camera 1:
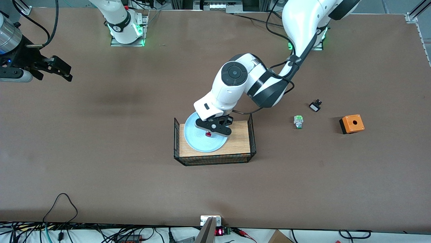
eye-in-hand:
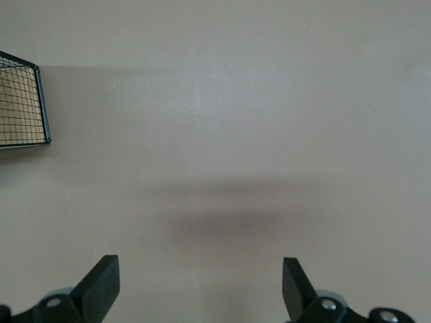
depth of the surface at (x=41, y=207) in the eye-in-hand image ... 59.6 cm
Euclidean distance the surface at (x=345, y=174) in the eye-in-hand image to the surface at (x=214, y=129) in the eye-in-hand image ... 29.1 cm
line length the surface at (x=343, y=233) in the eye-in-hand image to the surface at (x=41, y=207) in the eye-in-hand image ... 64.8 cm
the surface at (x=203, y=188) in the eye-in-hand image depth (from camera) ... 58.3 cm
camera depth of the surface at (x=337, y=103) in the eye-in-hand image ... 55.8 cm
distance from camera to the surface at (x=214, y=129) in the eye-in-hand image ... 56.8 cm
